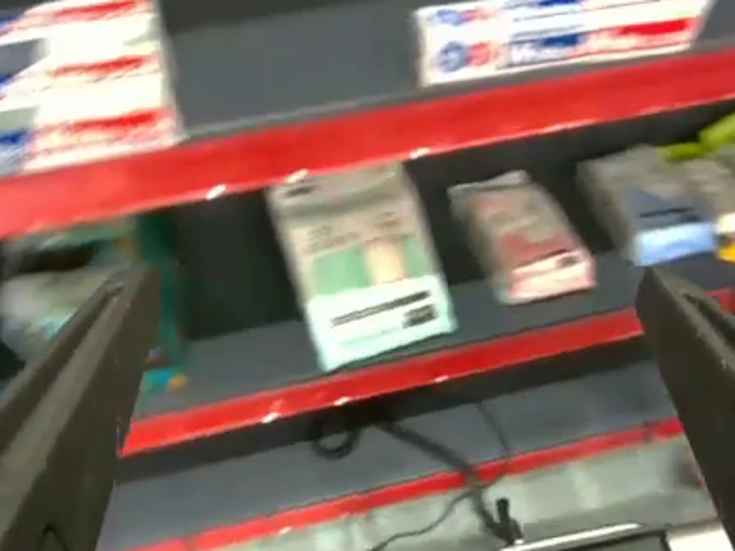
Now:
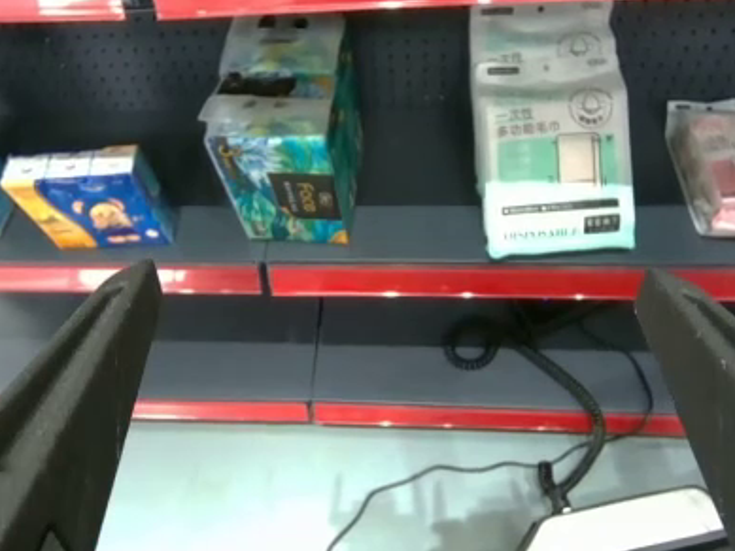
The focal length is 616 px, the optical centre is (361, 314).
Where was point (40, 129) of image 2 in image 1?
out of view
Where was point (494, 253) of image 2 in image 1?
[329, 365]
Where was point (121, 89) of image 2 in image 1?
out of view
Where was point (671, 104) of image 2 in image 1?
[452, 189]
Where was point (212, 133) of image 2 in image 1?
[8, 326]
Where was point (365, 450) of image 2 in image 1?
out of view
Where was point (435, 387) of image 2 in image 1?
[309, 485]
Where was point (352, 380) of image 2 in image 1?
[224, 500]
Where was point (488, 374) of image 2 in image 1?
[356, 458]
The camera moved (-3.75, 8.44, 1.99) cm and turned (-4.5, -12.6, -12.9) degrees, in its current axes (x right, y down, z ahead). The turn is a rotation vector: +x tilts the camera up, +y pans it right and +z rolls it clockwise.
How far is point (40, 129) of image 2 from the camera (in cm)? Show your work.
Same point in image 1: out of view, so can't triangulate
Depth ≈ 91.8 cm
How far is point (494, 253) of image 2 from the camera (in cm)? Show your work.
Same point in image 1: (329, 365)
Lens distortion: small
Without the rotation = (329, 365) rotated by (4.5, 12.6, 12.9) degrees = (459, 324)
Shift in y = 324 - 253 = 71 px
Pixels from centre = 324 - 314 = 10 px
Depth = (focal length · move down - pixels from centre · move ahead) / shift = (616 · 8.44 - 10 · 1.99) / 71 = (5199.04 - 19.9) / 71 = 5179.14 / 71 = 72.9 cm
